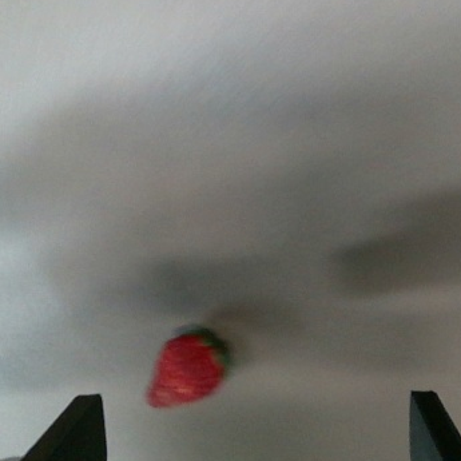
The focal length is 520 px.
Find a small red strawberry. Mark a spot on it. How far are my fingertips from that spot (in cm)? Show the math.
Where the fingertips would meet: at (257, 400), depth ≈ 16.4 cm
Small red strawberry: at (191, 366), depth ≈ 23.2 cm
Forward = object depth - fingertip depth = 23.2 - 16.4 = 6.8 cm
Right of the fingertips ≈ -3.4 cm
Down from the fingertips ≈ 1.0 cm
Distance = √(forward² + right² + down²) = √(6.8² + (-3.4)² + 1.0²) = 7.7 cm
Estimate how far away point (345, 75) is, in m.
0.167
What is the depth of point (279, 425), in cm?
24.4
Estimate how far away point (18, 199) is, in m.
0.253
